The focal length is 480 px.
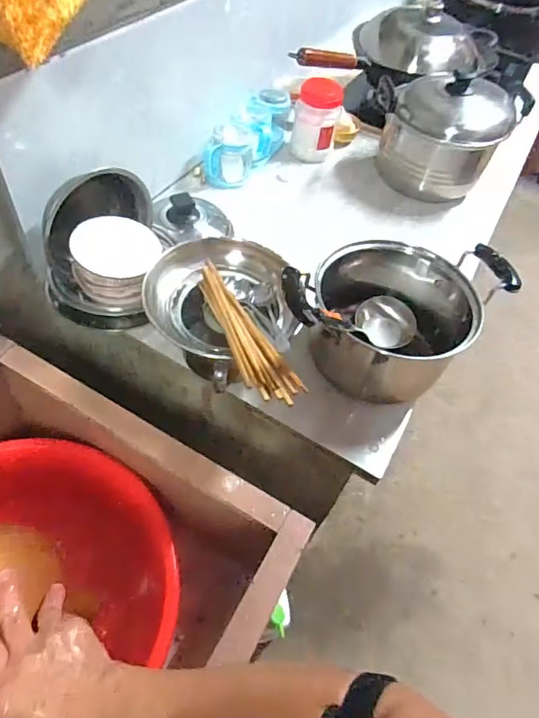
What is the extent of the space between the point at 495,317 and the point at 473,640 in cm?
149.3

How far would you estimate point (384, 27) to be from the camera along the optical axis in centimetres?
118.8

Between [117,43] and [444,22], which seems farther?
[444,22]

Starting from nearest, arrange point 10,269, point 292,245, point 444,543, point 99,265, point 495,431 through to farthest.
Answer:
point 99,265, point 10,269, point 292,245, point 444,543, point 495,431

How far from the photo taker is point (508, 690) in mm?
1235

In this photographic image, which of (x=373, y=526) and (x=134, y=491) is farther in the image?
(x=373, y=526)

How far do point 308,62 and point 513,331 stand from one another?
166.2 centimetres

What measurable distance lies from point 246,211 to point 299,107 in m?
0.29

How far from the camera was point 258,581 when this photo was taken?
0.54 m

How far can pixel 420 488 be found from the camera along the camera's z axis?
4.838ft

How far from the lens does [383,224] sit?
0.99 m

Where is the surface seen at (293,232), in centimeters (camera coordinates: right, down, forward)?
(4.7, -25.3, 95.0)

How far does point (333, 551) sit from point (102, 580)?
2.910 ft

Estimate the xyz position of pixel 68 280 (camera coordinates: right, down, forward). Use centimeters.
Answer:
(-31.1, -12.2, 72.3)

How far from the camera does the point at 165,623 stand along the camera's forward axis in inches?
22.44

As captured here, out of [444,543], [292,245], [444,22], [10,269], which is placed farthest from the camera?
[444,543]

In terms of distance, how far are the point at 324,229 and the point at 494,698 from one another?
3.976 feet

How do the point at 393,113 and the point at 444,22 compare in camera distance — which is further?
the point at 444,22

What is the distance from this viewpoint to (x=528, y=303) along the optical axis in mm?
2325

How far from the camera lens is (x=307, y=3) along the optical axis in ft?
3.80

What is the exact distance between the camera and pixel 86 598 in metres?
0.67

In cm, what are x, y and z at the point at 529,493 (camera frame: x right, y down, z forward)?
(78.7, 40.8, 149.2)

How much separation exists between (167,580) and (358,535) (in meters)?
0.96
